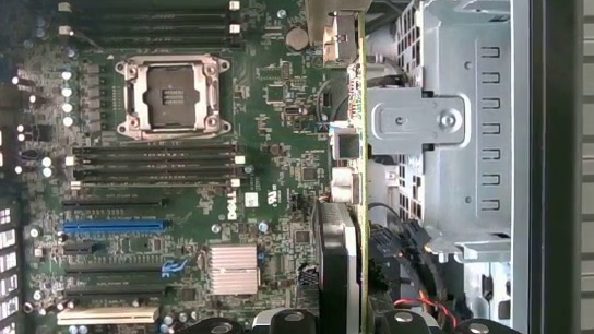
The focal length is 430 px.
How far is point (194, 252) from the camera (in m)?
0.395
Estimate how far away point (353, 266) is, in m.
0.128
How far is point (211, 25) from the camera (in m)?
0.385
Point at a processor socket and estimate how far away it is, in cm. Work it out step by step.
Pixel: (171, 91)
Opposite edges: (125, 97), (219, 96)
Size in pixels = sqrt((219 - 125)^2 + (97 - 96)^2) = 94 px
Actual size: about 8.4 cm
Distance = focal length * actual size / size in pixels = 430 * 8.4 / 94 = 38.4 cm
